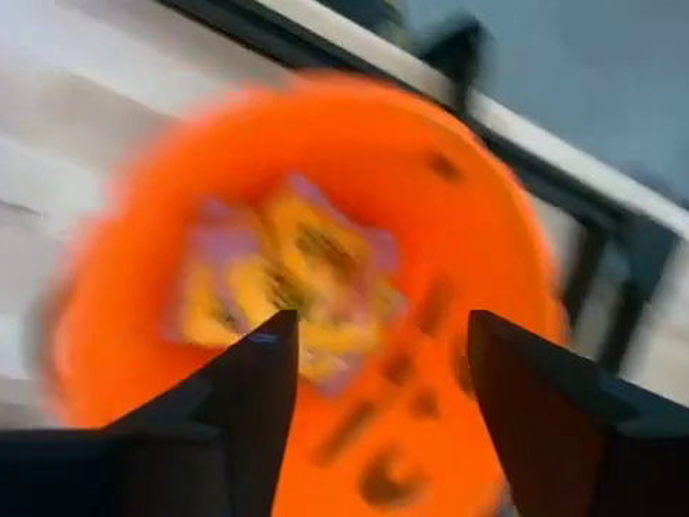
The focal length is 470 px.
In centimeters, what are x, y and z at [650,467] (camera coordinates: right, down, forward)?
(3.6, 2.5, 5.4)

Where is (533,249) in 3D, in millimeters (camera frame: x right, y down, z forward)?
(76, -4, 187)

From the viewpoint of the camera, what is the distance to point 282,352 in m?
0.084

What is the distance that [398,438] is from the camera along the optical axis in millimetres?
219

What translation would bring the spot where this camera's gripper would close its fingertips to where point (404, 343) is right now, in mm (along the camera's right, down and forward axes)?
(21, 29, 152)

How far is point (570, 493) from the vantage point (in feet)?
0.229

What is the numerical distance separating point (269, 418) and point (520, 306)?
15.0 centimetres

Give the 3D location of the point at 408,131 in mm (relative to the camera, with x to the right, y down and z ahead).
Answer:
(25, -49, 181)

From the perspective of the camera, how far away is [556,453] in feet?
0.240

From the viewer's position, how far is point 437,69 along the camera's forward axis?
287 millimetres

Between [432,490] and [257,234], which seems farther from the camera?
[257,234]

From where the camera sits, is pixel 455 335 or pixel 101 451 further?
pixel 455 335

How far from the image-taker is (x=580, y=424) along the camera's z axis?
6.7cm

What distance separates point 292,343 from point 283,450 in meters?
0.020

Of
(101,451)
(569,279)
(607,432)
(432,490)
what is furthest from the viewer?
(569,279)

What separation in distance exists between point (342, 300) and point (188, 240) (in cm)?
9.0

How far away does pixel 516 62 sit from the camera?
1.276m

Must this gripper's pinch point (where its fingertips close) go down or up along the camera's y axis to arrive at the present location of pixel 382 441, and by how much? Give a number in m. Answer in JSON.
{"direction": "down", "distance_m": 0.068}

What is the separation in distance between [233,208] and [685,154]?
68.49 inches

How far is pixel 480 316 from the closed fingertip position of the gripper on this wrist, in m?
0.020

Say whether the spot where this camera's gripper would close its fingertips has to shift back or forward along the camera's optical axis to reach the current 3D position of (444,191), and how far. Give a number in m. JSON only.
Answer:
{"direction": "forward", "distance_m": 0.098}

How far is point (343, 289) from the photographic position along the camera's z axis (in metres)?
0.266

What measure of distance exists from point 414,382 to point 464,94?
0.176 metres

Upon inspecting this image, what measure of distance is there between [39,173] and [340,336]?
18.3 centimetres

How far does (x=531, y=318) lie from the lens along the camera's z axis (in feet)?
0.646

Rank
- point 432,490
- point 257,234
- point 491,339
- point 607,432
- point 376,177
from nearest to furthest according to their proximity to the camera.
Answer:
point 607,432
point 491,339
point 432,490
point 376,177
point 257,234

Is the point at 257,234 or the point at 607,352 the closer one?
the point at 257,234
